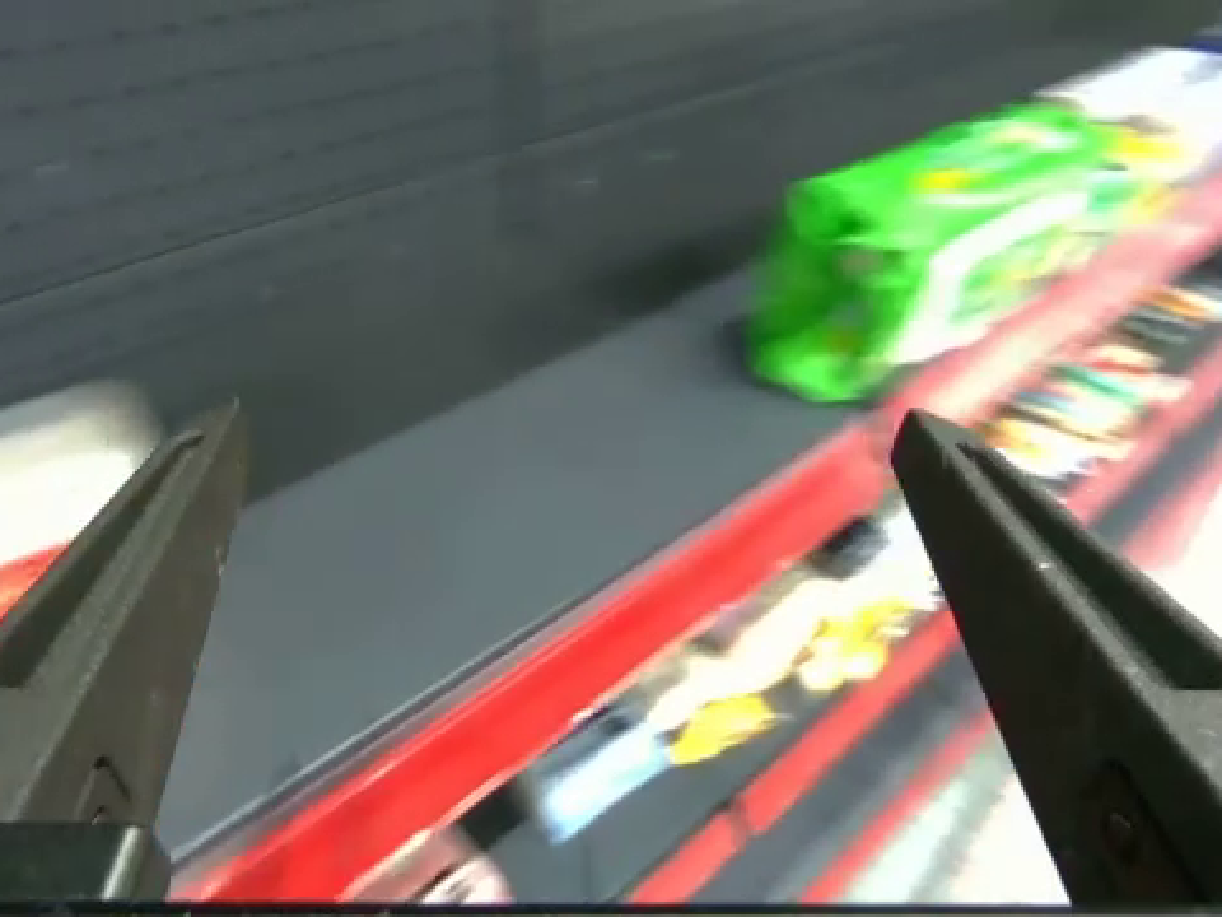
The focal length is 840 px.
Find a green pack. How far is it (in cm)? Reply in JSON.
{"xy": [920, 240], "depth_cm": 38.1}
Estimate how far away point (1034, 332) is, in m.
0.520
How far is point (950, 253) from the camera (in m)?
0.389
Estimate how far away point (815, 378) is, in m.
0.441
